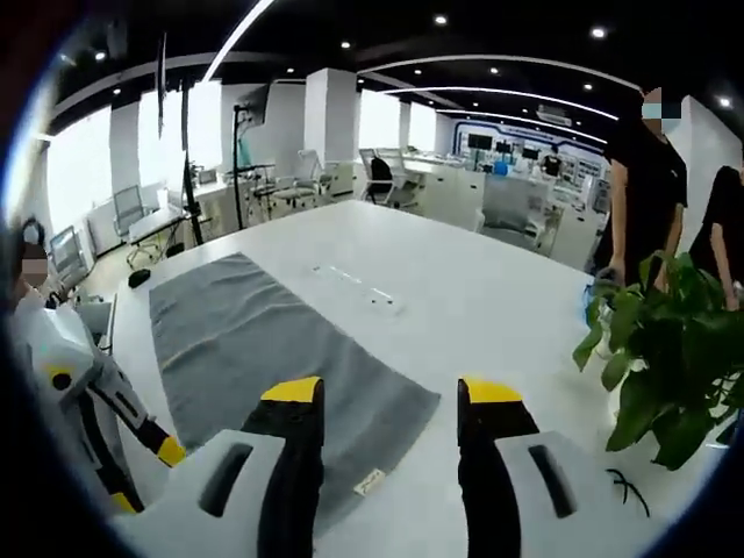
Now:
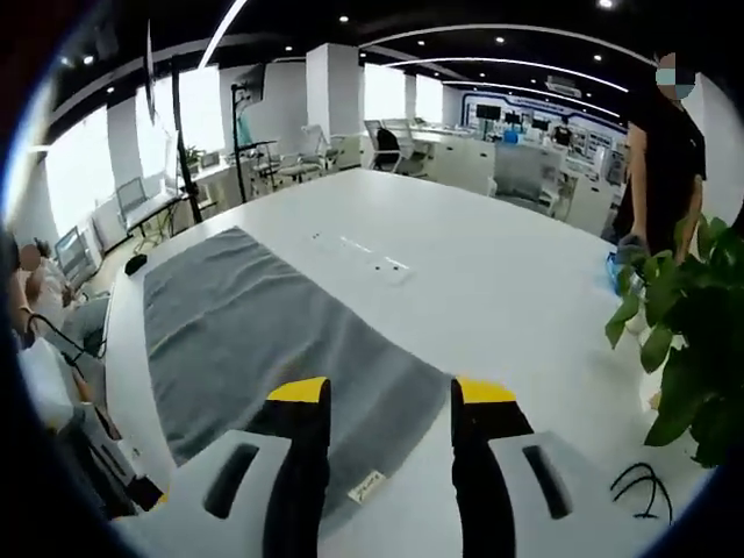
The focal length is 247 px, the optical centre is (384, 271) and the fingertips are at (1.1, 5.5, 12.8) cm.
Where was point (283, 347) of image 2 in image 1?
[290, 370]
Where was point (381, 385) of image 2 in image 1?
[377, 404]
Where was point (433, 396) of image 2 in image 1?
[421, 413]
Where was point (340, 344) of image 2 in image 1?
[342, 372]
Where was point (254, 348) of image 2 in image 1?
[263, 370]
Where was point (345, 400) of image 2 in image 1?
[344, 417]
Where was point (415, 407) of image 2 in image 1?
[406, 421]
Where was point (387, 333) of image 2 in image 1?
[383, 359]
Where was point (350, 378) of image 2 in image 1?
[349, 399]
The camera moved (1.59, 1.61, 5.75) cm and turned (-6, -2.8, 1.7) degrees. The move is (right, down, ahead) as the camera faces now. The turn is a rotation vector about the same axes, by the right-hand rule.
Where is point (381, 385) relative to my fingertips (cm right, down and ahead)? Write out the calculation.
Match in image 1: (377, 404)
Lens distortion: too large to triangulate
Depth ≈ 26.1 cm
Right of the camera ≈ -0.3 cm
Down from the camera ≈ 13.0 cm
From the fingertips = (right, down, depth) - fingertips = (-0.3, 13.0, 26.1) - (1.1, 5.5, 12.8) = (-1.4, 7.5, 13.3) cm
Is that point where the fingertips would close? no
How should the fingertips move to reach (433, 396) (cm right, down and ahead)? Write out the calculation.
Match in image 1: (421, 413)
Lens distortion: too large to triangulate
Depth ≈ 24.7 cm
Right of the camera ≈ 5.4 cm
Down from the camera ≈ 14.1 cm
From the fingertips = (right, down, depth) - fingertips = (5.4, 14.1, 24.7) - (1.1, 5.5, 12.8) = (4.3, 8.6, 11.9) cm
Is that point where the fingertips would close? no
